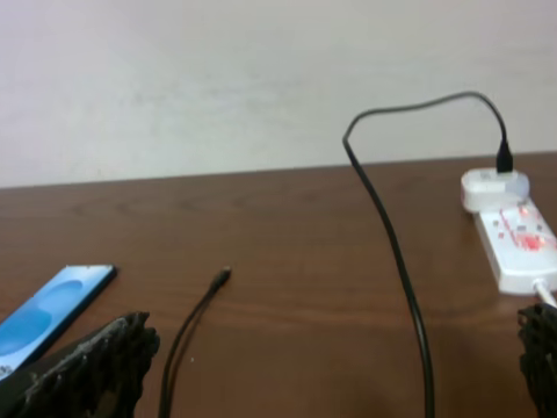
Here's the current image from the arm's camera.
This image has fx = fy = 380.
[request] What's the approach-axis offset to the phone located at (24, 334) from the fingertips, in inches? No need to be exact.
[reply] Something like 8 inches.
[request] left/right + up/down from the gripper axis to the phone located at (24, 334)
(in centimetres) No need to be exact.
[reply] The sideways and vertical offset from the gripper's axis to the phone located at (24, 334) is 30 centimetres left and 19 centimetres down.
